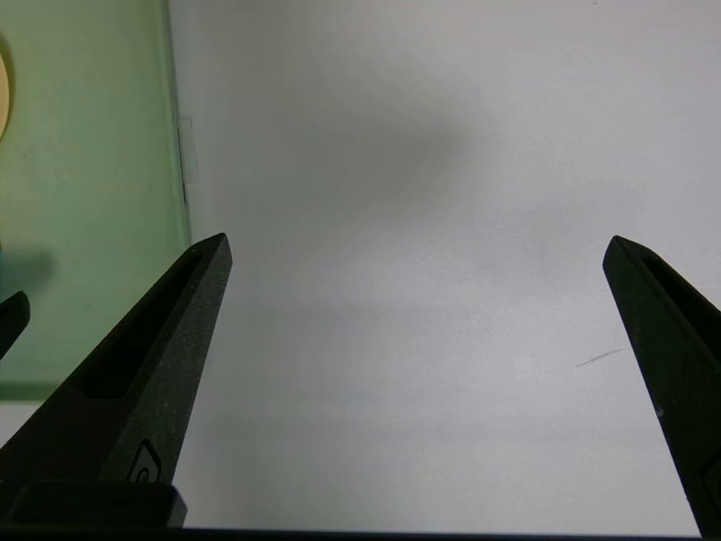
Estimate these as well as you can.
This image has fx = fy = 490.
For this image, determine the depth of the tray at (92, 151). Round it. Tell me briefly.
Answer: Relative to the camera, the tray at (92, 151) sits at a depth of 24 cm.
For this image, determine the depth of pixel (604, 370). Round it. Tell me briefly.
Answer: Relative to the camera, pixel (604, 370) sits at a depth of 24 cm.
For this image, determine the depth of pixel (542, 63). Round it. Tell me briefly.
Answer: Relative to the camera, pixel (542, 63) sits at a depth of 21 cm.
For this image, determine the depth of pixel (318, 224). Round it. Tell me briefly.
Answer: Relative to the camera, pixel (318, 224) sits at a depth of 24 cm.
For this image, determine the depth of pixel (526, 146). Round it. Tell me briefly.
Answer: Relative to the camera, pixel (526, 146) sits at a depth of 22 cm.
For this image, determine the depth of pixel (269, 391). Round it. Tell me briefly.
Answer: Relative to the camera, pixel (269, 391) sits at a depth of 26 cm.
